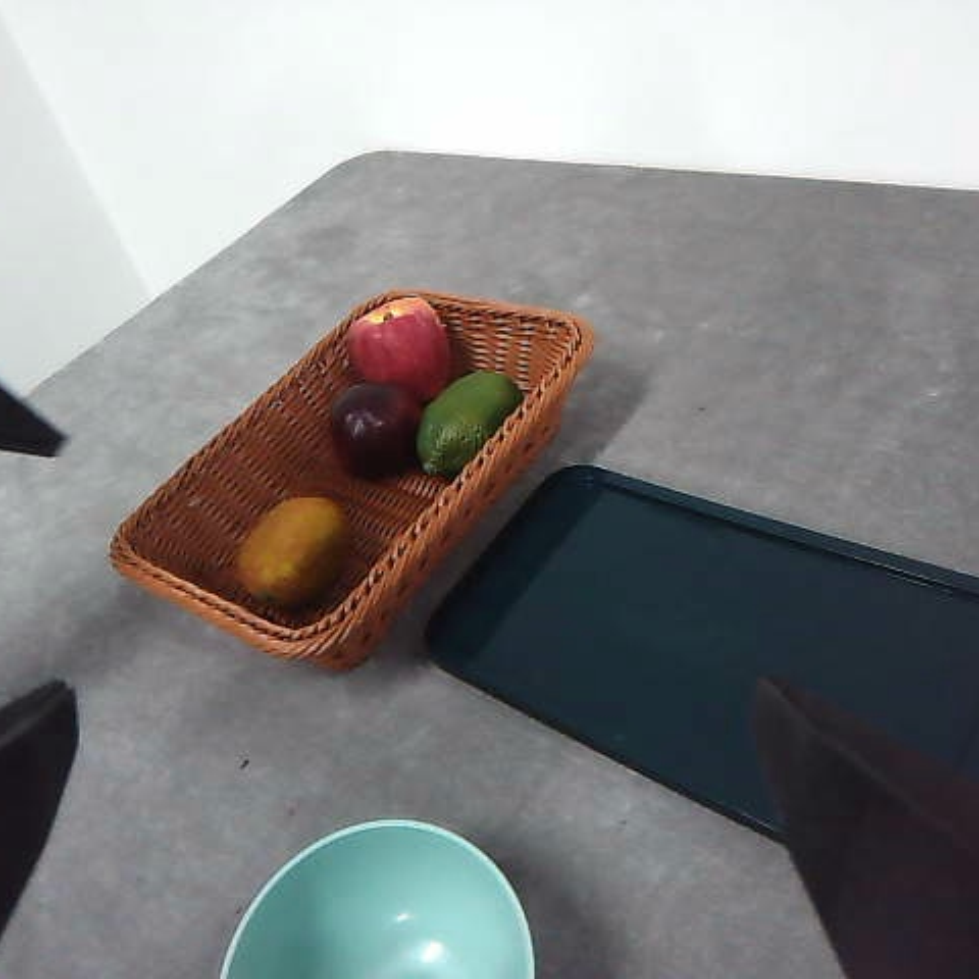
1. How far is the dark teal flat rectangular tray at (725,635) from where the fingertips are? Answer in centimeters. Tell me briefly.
Estimated at 37.2 centimetres.
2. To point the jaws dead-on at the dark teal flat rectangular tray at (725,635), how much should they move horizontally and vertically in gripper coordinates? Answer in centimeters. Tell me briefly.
The gripper should go 15.4 centimetres right and 16.3 centimetres down.
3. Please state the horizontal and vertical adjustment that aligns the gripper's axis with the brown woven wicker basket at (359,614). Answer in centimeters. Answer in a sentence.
It's 2.8 centimetres left and 15.6 centimetres down in the gripper's frame.
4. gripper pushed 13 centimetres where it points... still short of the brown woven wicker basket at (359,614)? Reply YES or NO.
YES
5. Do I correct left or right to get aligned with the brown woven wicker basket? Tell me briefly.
I'd say left.
